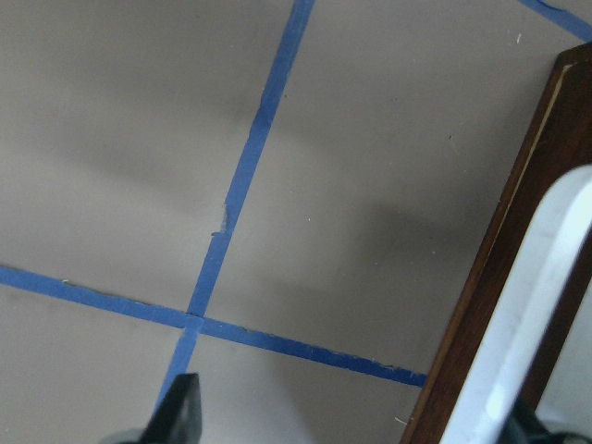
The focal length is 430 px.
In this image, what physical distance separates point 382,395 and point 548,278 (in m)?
0.162

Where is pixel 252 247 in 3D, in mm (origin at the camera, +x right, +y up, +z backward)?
(-28, -16, -243)

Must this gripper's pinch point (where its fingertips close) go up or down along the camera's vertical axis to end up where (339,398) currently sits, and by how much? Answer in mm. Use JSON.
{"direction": "down", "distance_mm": 55}

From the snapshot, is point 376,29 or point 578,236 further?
point 376,29

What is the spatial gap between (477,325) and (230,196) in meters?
0.166

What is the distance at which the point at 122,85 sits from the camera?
212mm

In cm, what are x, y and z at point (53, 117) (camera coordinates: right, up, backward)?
(-12.1, 5.0, -20.8)

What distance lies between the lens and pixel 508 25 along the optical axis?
0.252 meters

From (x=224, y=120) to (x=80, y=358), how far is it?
152mm

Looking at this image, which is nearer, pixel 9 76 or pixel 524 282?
pixel 524 282

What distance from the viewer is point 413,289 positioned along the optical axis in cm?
27.2

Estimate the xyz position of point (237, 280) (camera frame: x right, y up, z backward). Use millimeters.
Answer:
(-37, -35, -245)

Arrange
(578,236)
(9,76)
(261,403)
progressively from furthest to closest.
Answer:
1. (261,403)
2. (9,76)
3. (578,236)

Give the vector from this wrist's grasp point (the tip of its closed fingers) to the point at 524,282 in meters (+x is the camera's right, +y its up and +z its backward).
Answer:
(0.074, 0.036, -0.003)

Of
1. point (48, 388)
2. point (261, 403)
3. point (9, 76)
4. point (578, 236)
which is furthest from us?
point (261, 403)

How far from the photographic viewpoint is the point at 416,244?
10.50 inches

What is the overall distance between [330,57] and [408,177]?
0.271 feet

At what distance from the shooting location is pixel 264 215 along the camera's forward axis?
241 millimetres

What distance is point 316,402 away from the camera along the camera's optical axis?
0.894 ft

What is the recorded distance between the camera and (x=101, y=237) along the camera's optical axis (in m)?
0.224

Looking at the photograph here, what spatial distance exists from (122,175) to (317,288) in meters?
0.126

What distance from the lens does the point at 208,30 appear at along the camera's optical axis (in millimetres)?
216

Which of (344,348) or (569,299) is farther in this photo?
(344,348)

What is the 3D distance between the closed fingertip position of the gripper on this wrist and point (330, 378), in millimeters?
120

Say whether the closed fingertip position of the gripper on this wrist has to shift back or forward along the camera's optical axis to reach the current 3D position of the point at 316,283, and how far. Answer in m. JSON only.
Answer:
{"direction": "forward", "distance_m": 0.097}

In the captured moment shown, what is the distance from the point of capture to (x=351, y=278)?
0.261 m
